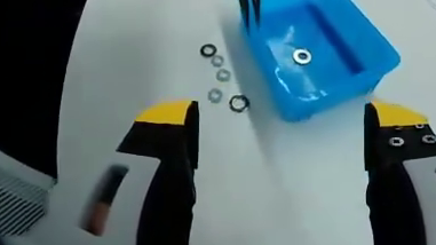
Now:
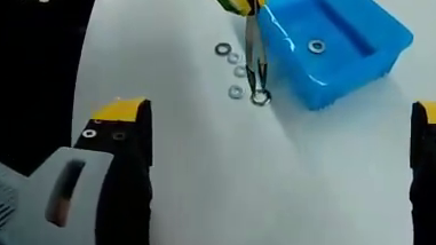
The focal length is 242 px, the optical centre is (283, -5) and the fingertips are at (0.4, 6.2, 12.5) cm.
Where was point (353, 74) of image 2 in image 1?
[334, 91]
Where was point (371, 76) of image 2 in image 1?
[352, 94]
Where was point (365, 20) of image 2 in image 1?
[355, 34]
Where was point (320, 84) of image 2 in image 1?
[298, 96]
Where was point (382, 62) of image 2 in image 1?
[366, 82]
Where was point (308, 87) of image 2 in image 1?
[285, 98]
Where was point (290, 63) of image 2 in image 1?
[271, 71]
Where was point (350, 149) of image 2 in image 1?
[322, 165]
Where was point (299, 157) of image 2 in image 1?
[270, 167]
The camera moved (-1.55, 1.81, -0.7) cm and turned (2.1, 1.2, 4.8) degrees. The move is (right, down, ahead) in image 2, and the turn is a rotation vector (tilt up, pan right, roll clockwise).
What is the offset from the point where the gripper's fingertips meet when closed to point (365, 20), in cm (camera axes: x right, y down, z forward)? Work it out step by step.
Match in image 1: (355, 34)
Lens distortion: small
Without the rotation = (355, 34) rotated by (-2.1, -1.2, -4.8) degrees = (353, 37)
Shift in y = 37 - 20 = 17 px
Pixels from centre = 37 - (-5) = 42 px
Depth = (focal length * move down - pixels from centre * move ahead) / shift = (242 * 1.81 - 42 * (-0.7)) / 17 = (438.02 - (-29.4)) / 17 = 467.42 / 17 = 27.5 cm
Right of the camera ≈ 9.7 cm
Down from the camera ≈ 2.9 cm
From the fingertips = (right, down, depth) - fingertips = (9.7, 2.9, 27.5) - (0.4, 6.2, 12.5) = (9.3, -3.3, 15.0) cm
Would the fingertips close on that exact spot? no
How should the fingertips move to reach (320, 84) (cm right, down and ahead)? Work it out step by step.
Match in image 1: (298, 96)
Lens distortion: too large to triangulate
Depth ≈ 17.2 cm
Right of the camera ≈ 2.8 cm
Down from the camera ≈ 6.6 cm
From the fingertips = (right, down, depth) - fingertips = (2.8, 6.6, 17.2) - (0.4, 6.2, 12.5) = (2.4, 0.4, 4.7) cm
Would the fingertips close on that exact spot? no
